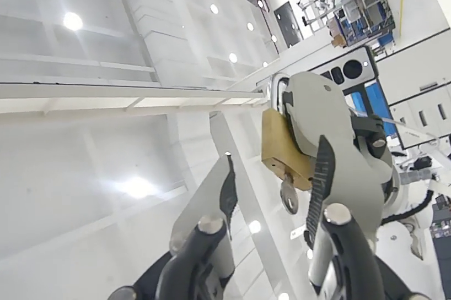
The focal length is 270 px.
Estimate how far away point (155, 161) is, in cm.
368.9
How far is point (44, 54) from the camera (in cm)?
292.1
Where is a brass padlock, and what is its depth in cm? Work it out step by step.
Location: (283, 149)
Edge pixels: (264, 164), (296, 144)
Size in the image = √((296 - 264)² + (164 - 144)²) = 38 px
Actual size ≈ 2.5 cm
Depth = focal length · actual size / size in the image = 270 · 2.5 / 38 = 17.8 cm
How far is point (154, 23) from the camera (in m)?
4.111
